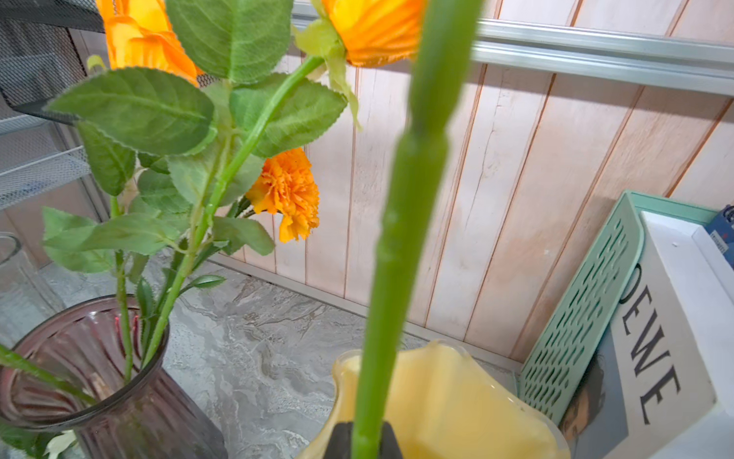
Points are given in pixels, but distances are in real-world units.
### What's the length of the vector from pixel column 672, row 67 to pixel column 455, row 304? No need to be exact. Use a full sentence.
Going straight from pixel column 672, row 67 to pixel column 455, row 304 covers 0.35m.

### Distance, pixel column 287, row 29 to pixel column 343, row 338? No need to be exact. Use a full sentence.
Pixel column 287, row 29 and pixel column 343, row 338 are 0.43m apart.

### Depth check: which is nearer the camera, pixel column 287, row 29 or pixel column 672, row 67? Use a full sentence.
Out of pixel column 287, row 29 and pixel column 672, row 67, closest to the camera is pixel column 287, row 29.

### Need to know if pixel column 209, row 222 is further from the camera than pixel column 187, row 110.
Yep.

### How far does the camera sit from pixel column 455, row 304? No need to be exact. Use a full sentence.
The distance from the camera to pixel column 455, row 304 comes out to 0.51m.

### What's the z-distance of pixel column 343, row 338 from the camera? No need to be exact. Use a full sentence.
The distance from the camera to pixel column 343, row 338 comes out to 0.50m.

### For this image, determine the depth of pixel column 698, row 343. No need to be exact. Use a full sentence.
Pixel column 698, row 343 is at a depth of 0.19m.

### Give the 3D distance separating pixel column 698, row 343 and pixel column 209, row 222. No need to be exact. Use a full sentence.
The distance of pixel column 698, row 343 from pixel column 209, row 222 is about 0.28m.

